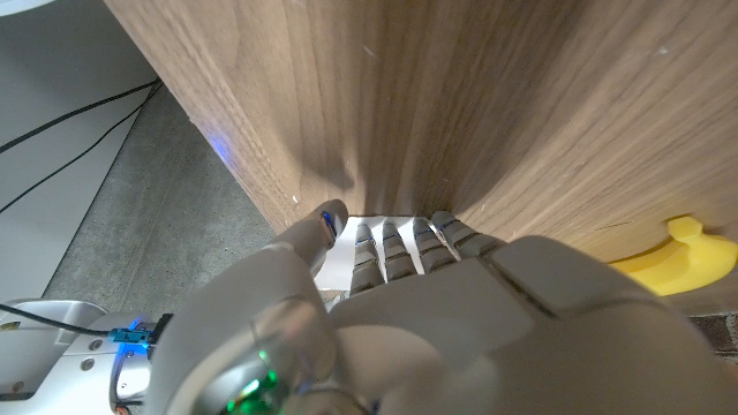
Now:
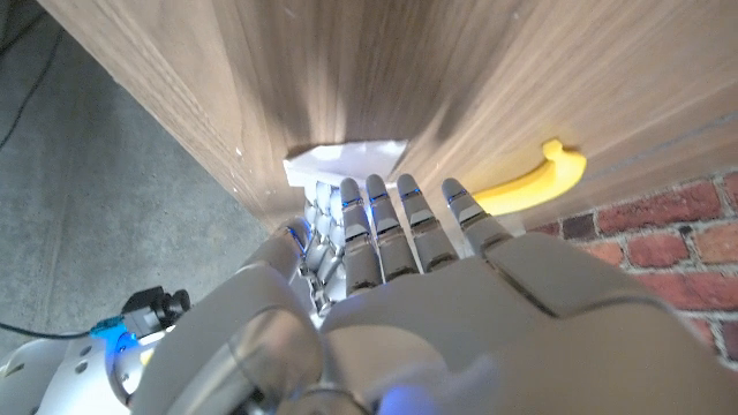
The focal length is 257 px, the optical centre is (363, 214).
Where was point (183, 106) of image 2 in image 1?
[248, 149]
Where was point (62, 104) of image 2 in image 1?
[170, 152]
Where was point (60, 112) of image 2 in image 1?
[167, 158]
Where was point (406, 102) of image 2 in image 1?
[488, 156]
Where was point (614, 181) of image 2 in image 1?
out of view
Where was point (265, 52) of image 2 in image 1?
[336, 95]
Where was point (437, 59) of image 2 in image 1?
[538, 106]
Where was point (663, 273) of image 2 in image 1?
out of view
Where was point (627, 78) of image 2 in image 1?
out of view
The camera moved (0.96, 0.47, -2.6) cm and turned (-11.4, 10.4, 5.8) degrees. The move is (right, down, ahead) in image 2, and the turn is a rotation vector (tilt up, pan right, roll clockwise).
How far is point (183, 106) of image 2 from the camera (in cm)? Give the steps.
In image 1: (248, 149)
Lens distortion: small, but non-square pixels can throw off triangulation
Estimated depth ≈ 14.7 cm
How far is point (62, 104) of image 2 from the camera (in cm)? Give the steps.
In image 1: (170, 152)
Lens distortion: small, but non-square pixels can throw off triangulation
Estimated depth ≈ 89.2 cm
